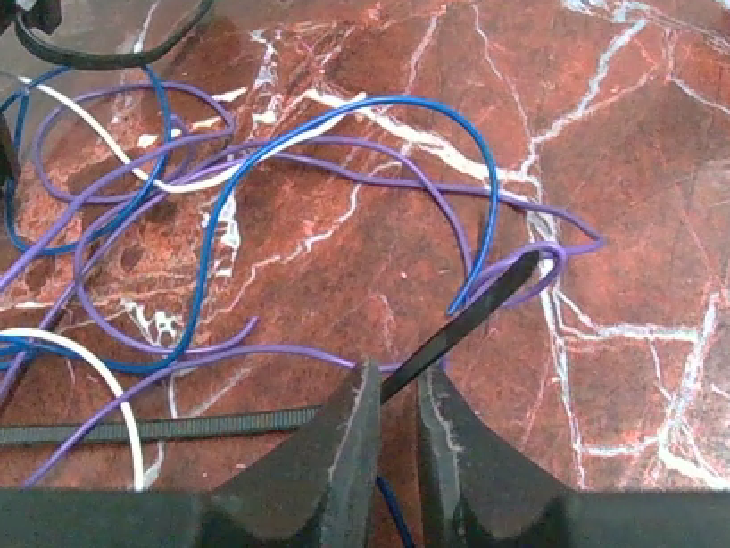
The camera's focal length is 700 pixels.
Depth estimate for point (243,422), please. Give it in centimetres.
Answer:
17.2
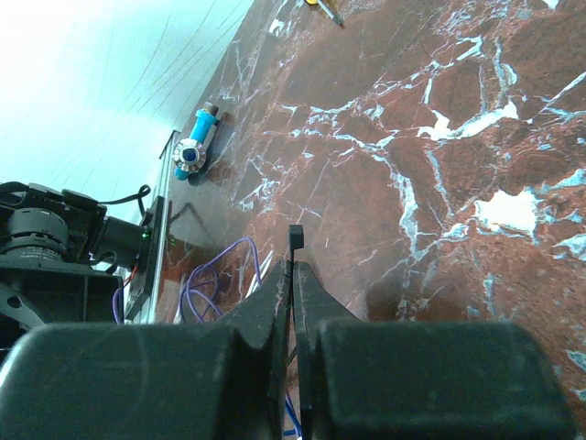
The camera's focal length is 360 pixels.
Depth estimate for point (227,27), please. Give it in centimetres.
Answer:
63.0
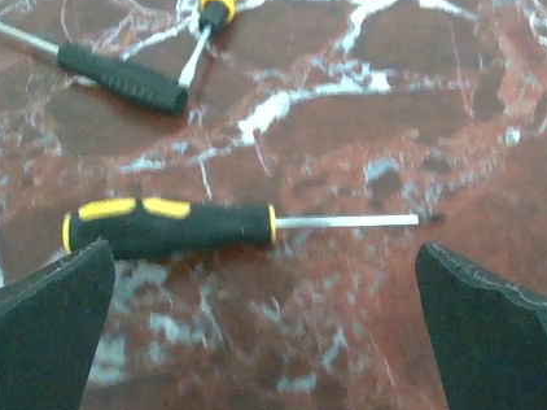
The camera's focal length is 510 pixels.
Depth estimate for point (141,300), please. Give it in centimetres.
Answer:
20.5
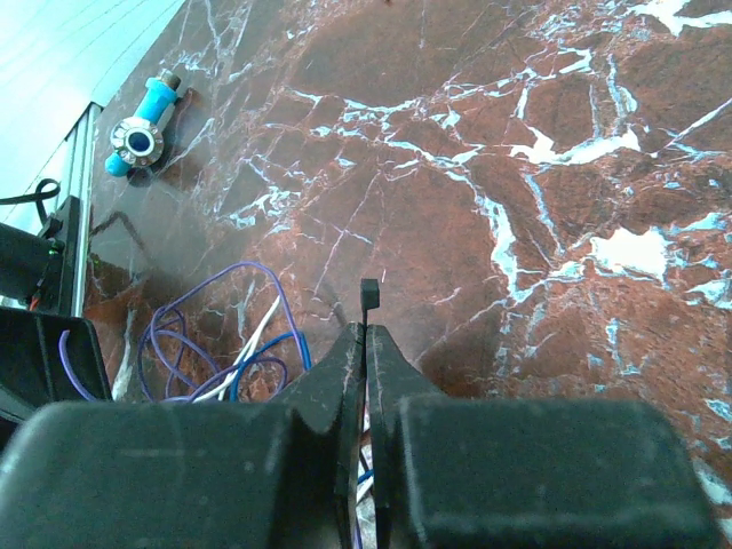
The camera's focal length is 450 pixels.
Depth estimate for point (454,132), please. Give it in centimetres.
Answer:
18.8
